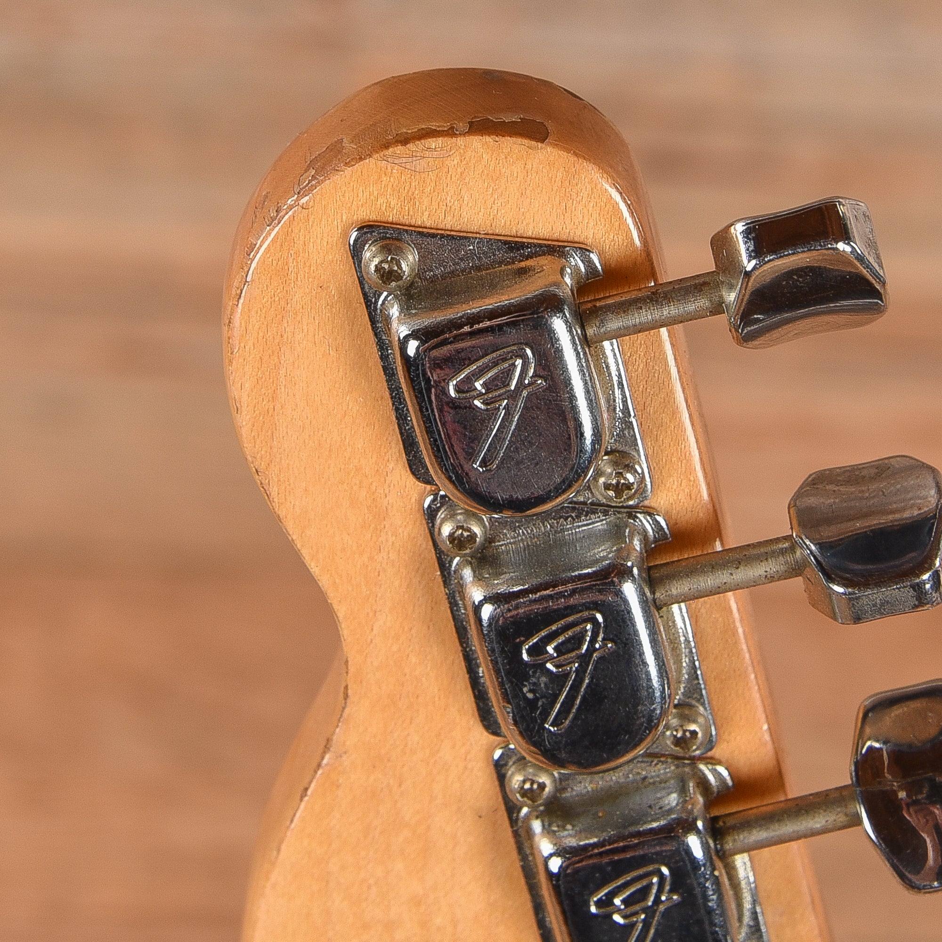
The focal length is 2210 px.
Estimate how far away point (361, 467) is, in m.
0.208
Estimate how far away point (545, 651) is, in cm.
20.4
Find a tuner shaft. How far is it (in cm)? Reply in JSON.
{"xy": [786, 820], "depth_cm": 21.4}
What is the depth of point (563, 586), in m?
0.203
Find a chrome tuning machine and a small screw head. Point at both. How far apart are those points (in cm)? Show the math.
Chrome tuning machine: pixel (557, 356), depth ~ 19.2 cm
Small screw head: pixel (617, 478), depth ~ 20.6 cm
Offset across the image ~ 1.2 cm
Depth offset = 20.6 - 19.2 = 1.4 cm
Total distance = sqrt(offset across the image**2 + depth offset**2) = sqrt(1.2**2 + 1.4**2) = 1.8 cm
